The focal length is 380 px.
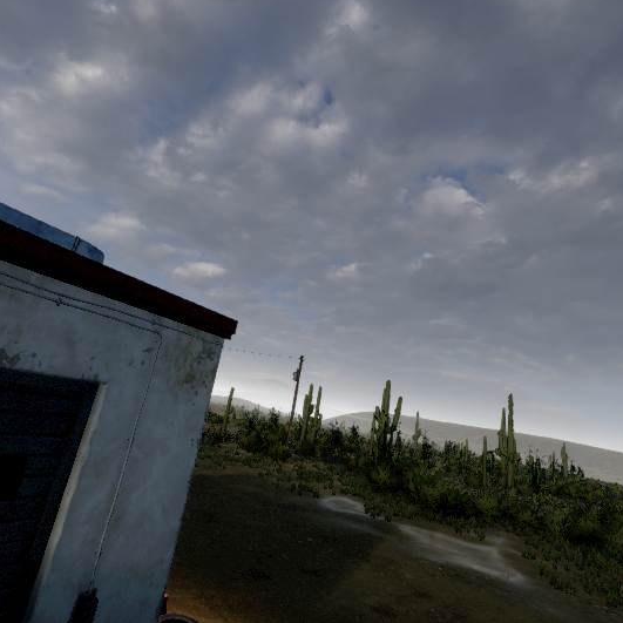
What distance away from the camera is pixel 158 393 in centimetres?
409

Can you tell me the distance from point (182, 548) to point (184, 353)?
23.2 feet

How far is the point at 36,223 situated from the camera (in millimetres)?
4068

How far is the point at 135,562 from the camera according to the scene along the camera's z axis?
3.91m

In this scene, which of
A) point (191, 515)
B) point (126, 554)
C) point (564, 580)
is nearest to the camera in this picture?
point (126, 554)

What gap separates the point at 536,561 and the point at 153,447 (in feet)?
57.9

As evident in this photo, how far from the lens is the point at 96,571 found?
3575mm

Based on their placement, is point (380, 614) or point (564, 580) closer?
point (380, 614)

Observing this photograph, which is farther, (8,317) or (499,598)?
(499,598)

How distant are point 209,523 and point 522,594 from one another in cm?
903

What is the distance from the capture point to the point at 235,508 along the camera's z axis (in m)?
13.7

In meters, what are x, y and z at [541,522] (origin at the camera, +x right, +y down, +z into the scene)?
(12.85, 11.78, 22.40)

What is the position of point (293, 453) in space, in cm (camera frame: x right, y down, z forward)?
(-173, 1324, 3612)

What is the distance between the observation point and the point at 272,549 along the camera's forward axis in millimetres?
10444

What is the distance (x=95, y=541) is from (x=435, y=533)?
55.6ft

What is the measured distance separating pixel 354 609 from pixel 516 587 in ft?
21.4

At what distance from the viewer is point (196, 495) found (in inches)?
560

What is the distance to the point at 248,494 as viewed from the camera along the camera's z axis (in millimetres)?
16219

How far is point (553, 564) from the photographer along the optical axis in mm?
14953

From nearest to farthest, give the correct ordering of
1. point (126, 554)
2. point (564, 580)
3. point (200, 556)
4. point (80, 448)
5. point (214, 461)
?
point (80, 448) → point (126, 554) → point (200, 556) → point (564, 580) → point (214, 461)

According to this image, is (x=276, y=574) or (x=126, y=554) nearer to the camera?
(x=126, y=554)

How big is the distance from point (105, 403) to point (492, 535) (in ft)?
68.6

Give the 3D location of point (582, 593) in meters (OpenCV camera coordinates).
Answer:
(8.41, 8.73, 12.63)
